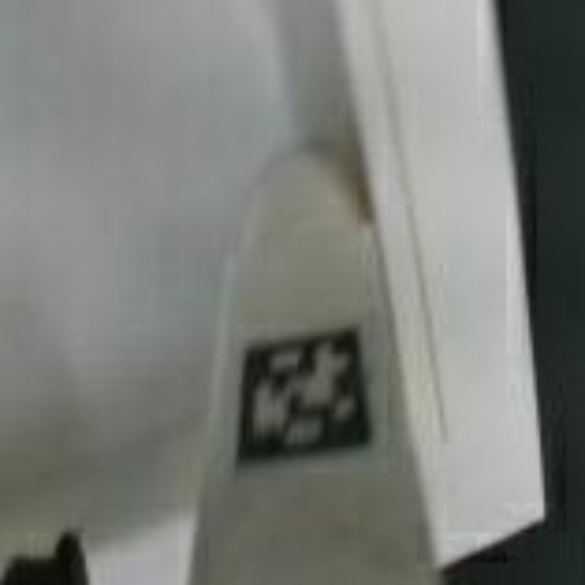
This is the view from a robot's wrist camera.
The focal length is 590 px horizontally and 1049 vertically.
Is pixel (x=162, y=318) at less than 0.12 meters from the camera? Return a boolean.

False

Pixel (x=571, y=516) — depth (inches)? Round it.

7 inches

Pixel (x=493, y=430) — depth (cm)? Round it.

14 centimeters

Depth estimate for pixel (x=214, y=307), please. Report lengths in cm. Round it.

16 centimeters

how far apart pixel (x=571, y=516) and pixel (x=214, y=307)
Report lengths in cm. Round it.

11 centimeters

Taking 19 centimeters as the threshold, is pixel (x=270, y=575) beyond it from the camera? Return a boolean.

False

